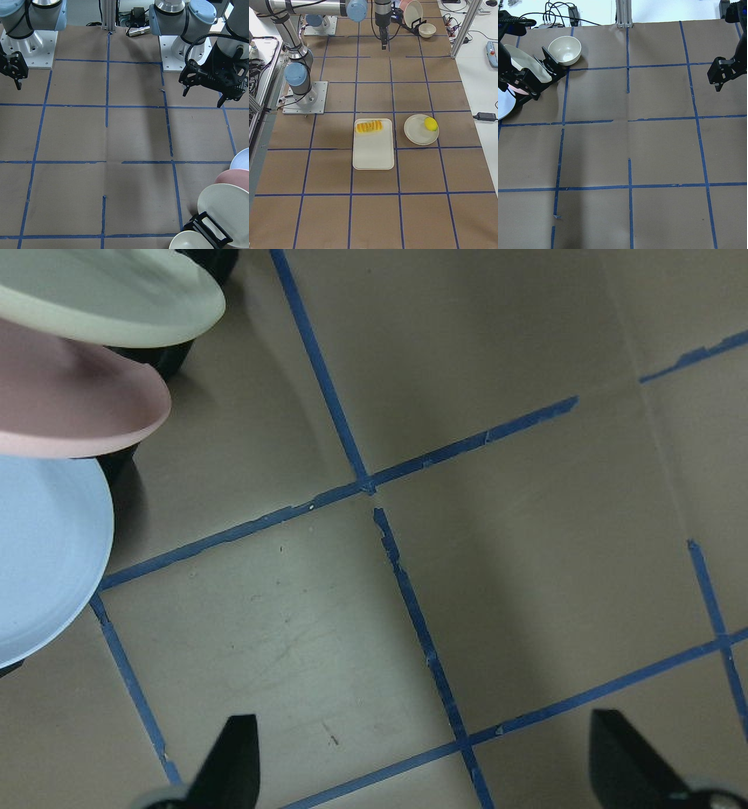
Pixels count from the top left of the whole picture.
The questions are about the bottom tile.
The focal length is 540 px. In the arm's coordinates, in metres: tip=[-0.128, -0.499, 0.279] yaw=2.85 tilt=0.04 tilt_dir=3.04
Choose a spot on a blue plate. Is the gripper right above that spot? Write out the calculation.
Blue plate: at (47, 553)
Going straight down, the gripper lands at: (380, 566)
Error right in the picture ~ -0.261 m
Error up in the picture ~ 0.015 m
Picture right, in the arm's axes = (cos(yaw), sin(yaw)) = (cos(2.85), sin(2.85)) = (-0.958, 0.287)
Picture up, in the arm's axes = (-sin(yaw), cos(yaw)) = (-0.287, -0.958)
Move = error right * picture right + error up * picture up = -0.261 * (-0.958, 0.287) + 0.015 * (-0.287, -0.958) = (0.246, -0.089) m
New position = tip + move = (-0.128, -0.499) + (0.246, -0.089) = (0.118, -0.588) m
Length of the move = sqrt(0.246**2 + (-0.089)**2) = 0.262 m
Lined up (within 0.02 m)? 0.262 >= 0.02, so no
